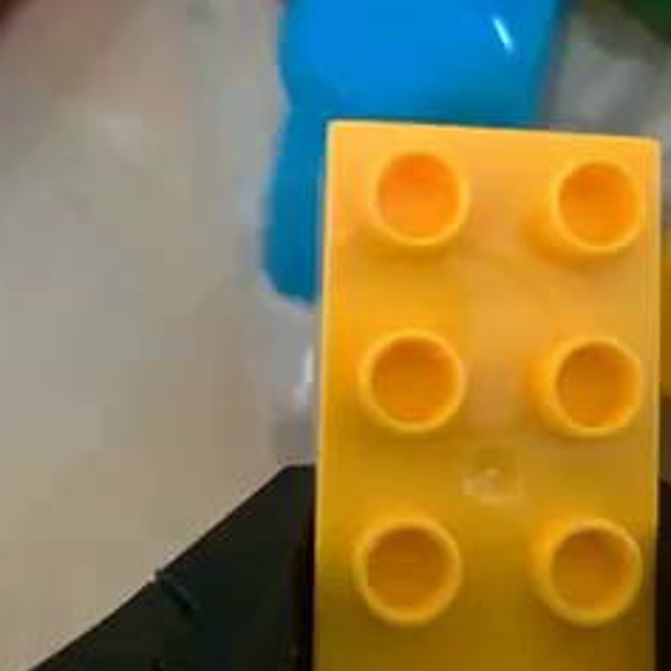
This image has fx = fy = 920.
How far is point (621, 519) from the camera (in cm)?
8.2
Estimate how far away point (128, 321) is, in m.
0.165
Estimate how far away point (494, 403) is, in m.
0.082
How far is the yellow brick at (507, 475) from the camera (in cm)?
8.2
